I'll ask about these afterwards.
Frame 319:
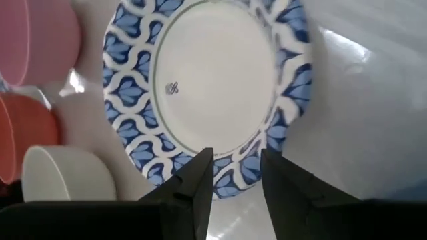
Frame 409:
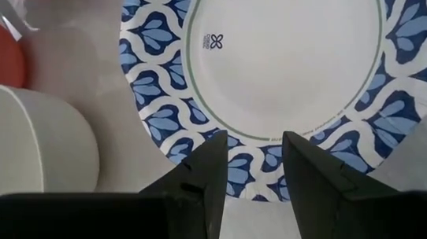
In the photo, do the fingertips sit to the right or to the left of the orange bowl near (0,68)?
right
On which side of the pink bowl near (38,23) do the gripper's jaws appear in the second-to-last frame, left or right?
right
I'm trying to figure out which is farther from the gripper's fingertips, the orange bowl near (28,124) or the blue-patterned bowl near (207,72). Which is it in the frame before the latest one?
the orange bowl
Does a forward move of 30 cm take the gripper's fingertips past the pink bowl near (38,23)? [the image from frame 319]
yes
